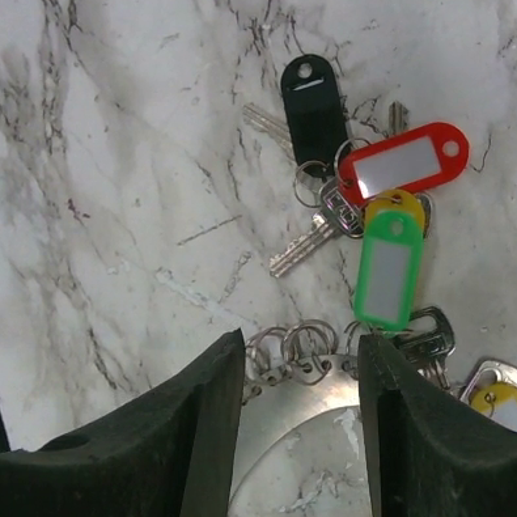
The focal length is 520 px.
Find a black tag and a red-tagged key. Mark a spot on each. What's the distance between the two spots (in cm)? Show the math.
Black tag: pixel (314, 111), depth ≈ 19.8 cm
Red-tagged key: pixel (424, 157), depth ≈ 18.7 cm
Difference across the image ≈ 4.5 cm
Depth difference = 19.8 - 18.7 = 1.1 cm
Distance = sqrt(difference across the image^2 + depth difference^2) = sqrt(4.5^2 + 1.1^2) = 4.6 cm
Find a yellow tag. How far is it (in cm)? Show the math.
Location: (398, 200)
Edges: (365, 207), (424, 212)
Size in the image = sqrt((424 - 365)^2 + (212 - 207)^2) = 59 px
Real size ≈ 2.2 cm
Depth = focal length * real size / size in the image = 520 * 2.2 / 59 = 19.4 cm
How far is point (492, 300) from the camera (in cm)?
18.9
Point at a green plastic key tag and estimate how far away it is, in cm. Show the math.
Location: (393, 240)
Edges: (360, 266), (417, 274)
Size in the image = sqrt((417 - 360)^2 + (274 - 266)^2) = 58 px
Real size ≈ 2.1 cm
Depth = focal length * real size / size in the image = 520 * 2.1 / 58 = 18.8 cm
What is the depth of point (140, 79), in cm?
22.2
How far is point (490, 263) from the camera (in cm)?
18.8
